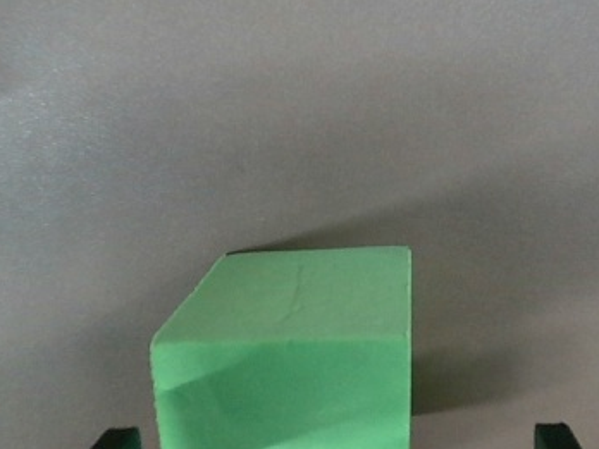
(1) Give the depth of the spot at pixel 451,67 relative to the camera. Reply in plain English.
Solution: Depth: 0.182 metres.
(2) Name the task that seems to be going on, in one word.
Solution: Grasping
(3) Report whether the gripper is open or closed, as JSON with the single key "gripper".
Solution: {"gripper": "open"}
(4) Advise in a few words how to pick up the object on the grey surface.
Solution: Grip it gently by opposite sides.
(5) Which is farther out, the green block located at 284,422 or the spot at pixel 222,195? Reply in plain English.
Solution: I think the spot at pixel 222,195.
